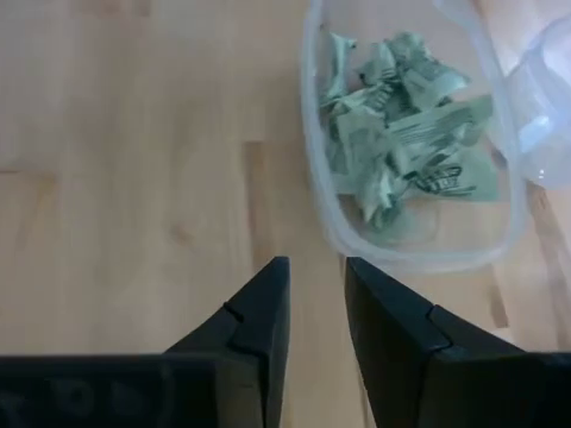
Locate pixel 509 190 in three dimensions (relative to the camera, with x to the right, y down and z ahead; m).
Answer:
(0.104, -0.011, 0.177)

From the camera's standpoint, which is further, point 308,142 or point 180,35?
point 180,35

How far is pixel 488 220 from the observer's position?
217 millimetres

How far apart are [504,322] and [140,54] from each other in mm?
241

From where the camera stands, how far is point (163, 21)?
0.218m

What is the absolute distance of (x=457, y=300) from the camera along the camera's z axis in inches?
7.90

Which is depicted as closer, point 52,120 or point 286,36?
point 52,120

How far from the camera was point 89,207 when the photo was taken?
0.183m

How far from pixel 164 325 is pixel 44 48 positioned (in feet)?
0.512

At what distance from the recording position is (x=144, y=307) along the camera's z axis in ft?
0.573

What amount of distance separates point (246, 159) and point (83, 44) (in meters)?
0.107

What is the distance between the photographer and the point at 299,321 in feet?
0.604

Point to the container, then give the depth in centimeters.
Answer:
(411, 132), 18.9 centimeters

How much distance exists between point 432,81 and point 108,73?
16.6 centimetres

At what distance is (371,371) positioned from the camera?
0.086 meters

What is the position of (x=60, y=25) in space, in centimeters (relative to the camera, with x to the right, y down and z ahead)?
(-12.0, -10.1, 20.7)

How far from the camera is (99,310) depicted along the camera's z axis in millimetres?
171

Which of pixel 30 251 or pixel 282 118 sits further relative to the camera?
pixel 282 118
